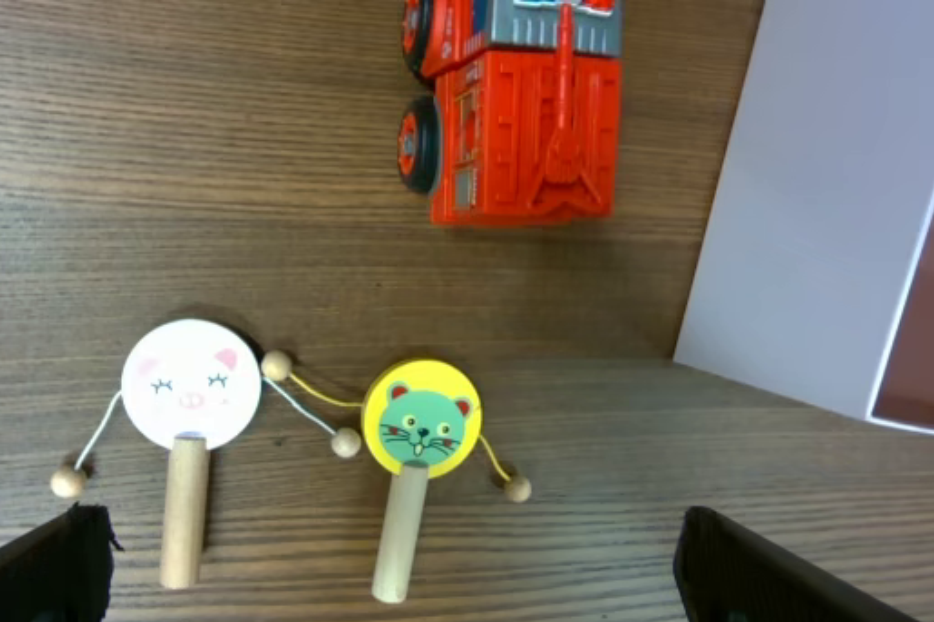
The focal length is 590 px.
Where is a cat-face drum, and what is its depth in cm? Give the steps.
Pixel: (423, 407)
Opposite edges: (363, 409), (480, 425)
Size in pixels = √((480 - 363)² + (425 - 409)²) = 118 px
Physical size ≈ 5.0 cm
Distance from the camera = focal length × physical size / size in pixels = 590 × 5.0 / 118 = 25.0 cm
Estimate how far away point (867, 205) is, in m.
0.193
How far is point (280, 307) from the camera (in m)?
0.230
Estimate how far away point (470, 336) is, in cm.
24.9
